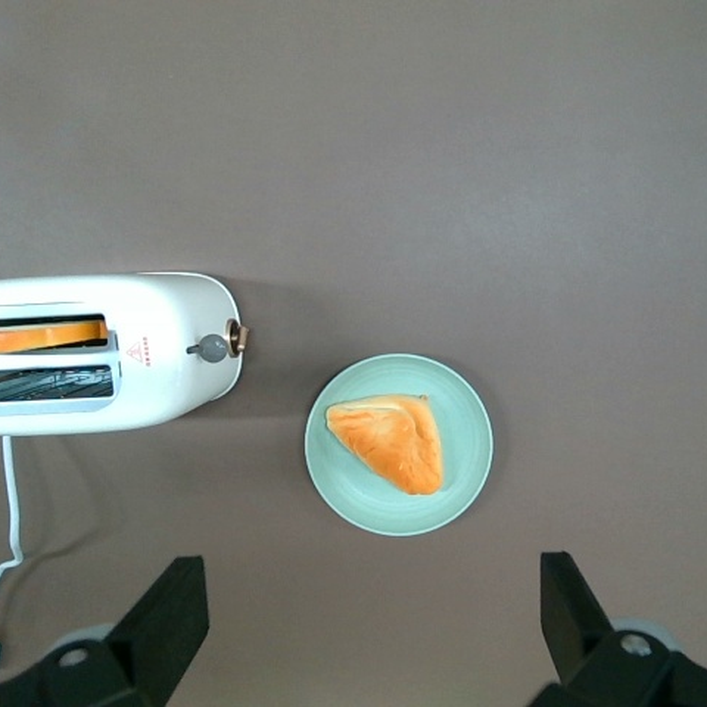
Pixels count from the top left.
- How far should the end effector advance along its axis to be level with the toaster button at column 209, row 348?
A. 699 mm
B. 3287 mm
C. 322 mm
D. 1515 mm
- C. 322 mm
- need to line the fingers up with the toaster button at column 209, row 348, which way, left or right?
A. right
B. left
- B. left
